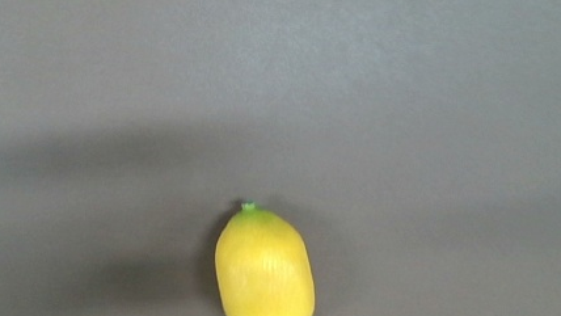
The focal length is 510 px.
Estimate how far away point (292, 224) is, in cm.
35.3
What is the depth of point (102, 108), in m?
0.338
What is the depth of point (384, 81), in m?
0.333
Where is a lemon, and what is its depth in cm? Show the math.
Location: (262, 270)
Edge pixels: (218, 282), (309, 264)
Apparent span = √((309 - 218)² + (282 - 264)²) = 93 px
Actual span ≈ 5.7 cm
Depth = focal length · actual span / apparent span = 510 · 5.7 / 93 = 31.3 cm
